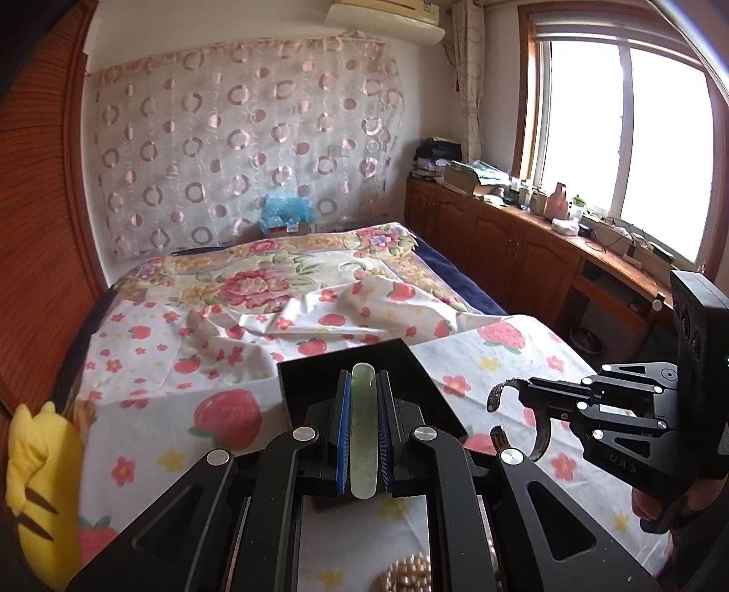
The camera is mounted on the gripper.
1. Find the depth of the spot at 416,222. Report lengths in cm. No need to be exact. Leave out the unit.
217
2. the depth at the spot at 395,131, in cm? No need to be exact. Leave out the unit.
183
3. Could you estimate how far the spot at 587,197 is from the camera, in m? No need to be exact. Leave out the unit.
1.27
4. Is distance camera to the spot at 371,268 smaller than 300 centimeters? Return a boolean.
True
